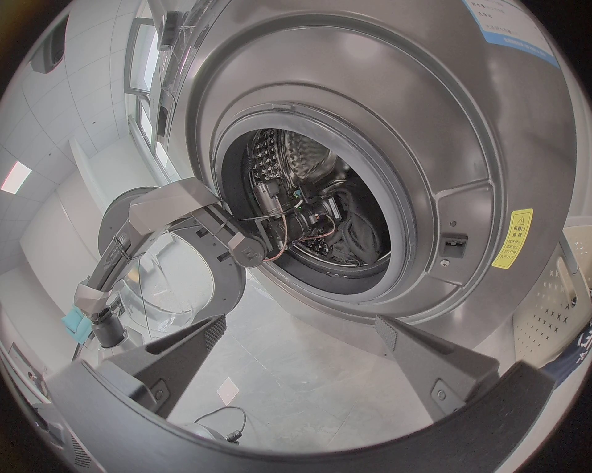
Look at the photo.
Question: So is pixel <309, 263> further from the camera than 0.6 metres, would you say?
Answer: no

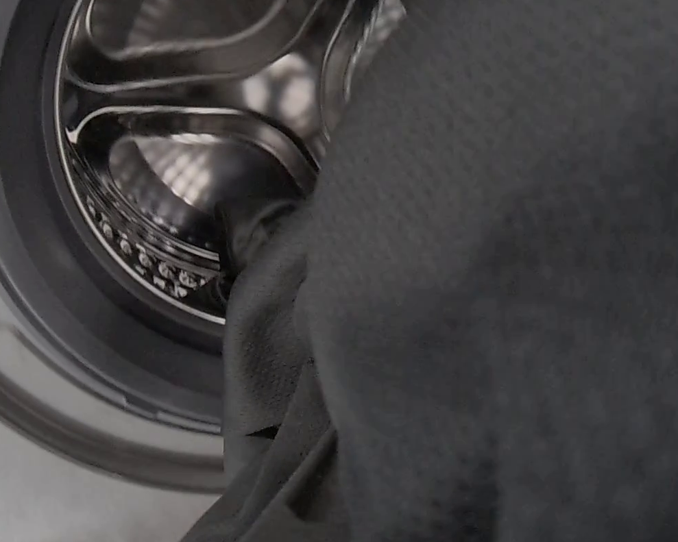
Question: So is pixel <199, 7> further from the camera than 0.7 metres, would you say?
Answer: no

